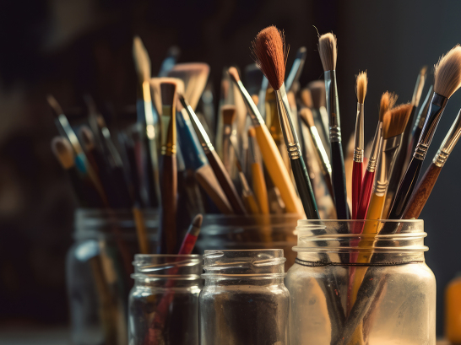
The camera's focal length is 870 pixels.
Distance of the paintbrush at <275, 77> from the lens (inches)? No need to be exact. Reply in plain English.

The camera sees the paintbrush at <275, 77> at a depth of 20 in.

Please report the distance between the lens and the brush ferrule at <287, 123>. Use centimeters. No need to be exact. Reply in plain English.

The camera is separated from the brush ferrule at <287, 123> by 52 cm.

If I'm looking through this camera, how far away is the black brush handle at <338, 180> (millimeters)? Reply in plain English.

Measured from the camera, the black brush handle at <338, 180> is 505 mm away.

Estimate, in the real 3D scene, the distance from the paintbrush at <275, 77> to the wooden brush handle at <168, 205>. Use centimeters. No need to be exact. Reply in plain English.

The 3D distance between the paintbrush at <275, 77> and the wooden brush handle at <168, 205> comes to 11 cm.

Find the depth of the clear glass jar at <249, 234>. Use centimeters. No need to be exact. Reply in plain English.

Relative to the camera, the clear glass jar at <249, 234> sits at a depth of 57 cm.

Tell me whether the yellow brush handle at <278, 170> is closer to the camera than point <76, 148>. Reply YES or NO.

YES

